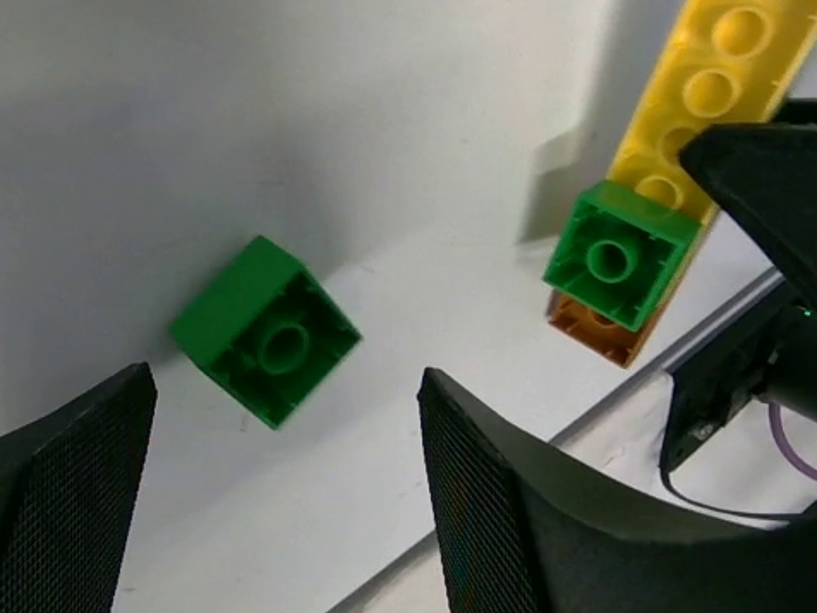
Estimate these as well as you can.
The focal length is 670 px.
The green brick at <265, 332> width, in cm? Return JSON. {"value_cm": 3.4}
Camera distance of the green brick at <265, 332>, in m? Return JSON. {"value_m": 0.144}
